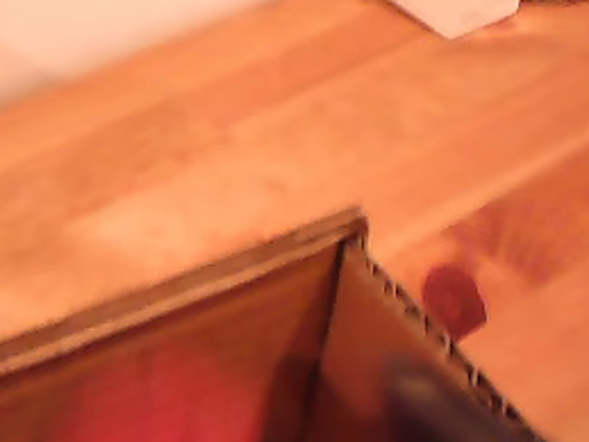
Depth reading at pixel [10, 269]?
=> about 401 mm
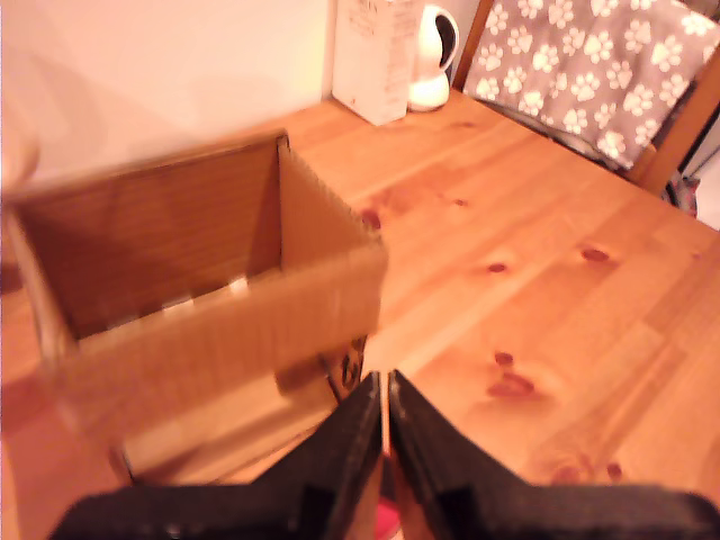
Depth reading at the red footbag near [389, 521]?
=> about 317 mm
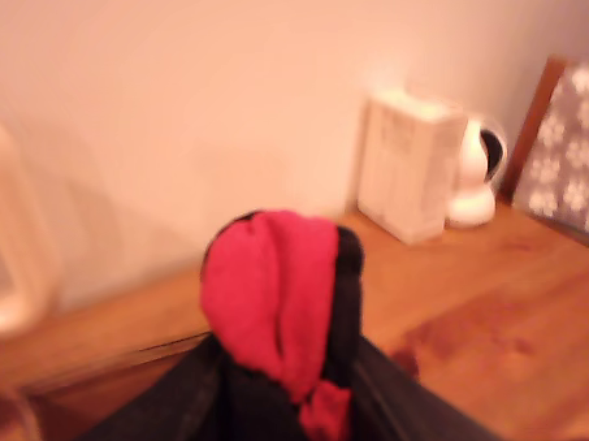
Depth reading at pixel [255, 43]?
=> about 512 mm
